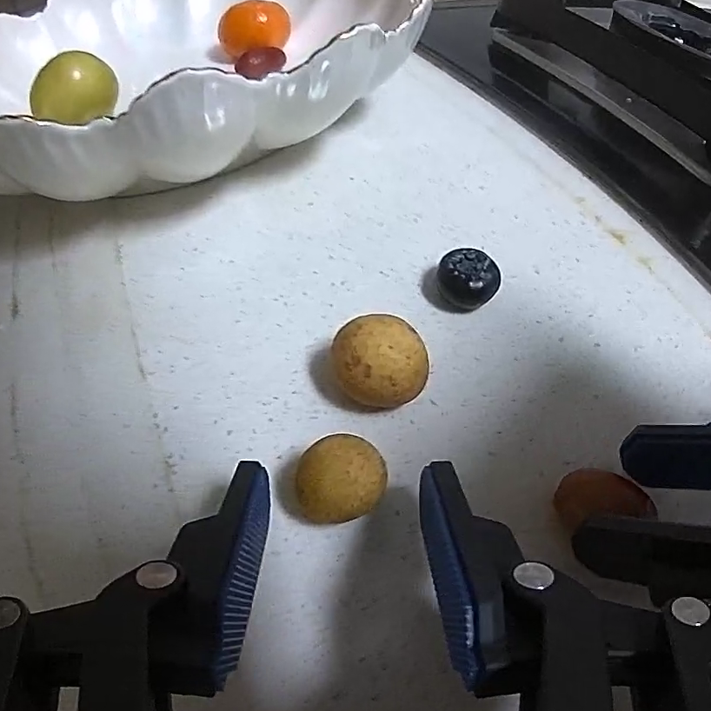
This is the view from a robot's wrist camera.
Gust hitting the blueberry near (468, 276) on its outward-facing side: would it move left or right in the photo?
Left

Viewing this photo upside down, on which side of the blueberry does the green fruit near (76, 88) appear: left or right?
Right

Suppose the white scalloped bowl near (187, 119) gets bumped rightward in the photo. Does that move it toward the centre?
Yes

